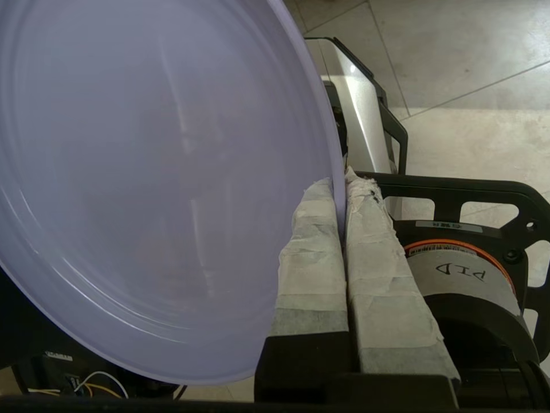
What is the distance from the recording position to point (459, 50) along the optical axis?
0.905m

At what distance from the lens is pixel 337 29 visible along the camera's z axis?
0.992 m

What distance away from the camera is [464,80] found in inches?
36.32

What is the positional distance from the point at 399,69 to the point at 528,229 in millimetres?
866

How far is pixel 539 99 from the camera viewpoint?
0.873 meters

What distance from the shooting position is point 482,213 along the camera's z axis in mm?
1003

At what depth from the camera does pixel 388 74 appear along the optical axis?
3.240 feet

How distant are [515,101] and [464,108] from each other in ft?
0.411

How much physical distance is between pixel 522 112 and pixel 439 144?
0.720ft

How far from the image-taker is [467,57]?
35.56 inches

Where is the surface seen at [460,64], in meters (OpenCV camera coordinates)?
(0.484, -0.370, 0.914)

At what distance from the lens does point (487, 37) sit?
0.873 meters

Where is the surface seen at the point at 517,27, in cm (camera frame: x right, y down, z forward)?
(59.3, -43.9, 84.5)

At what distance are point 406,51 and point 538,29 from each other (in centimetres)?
31.3

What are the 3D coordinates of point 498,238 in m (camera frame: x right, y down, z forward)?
(0.134, 0.019, 0.207)

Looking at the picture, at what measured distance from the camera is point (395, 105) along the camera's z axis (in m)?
1.008
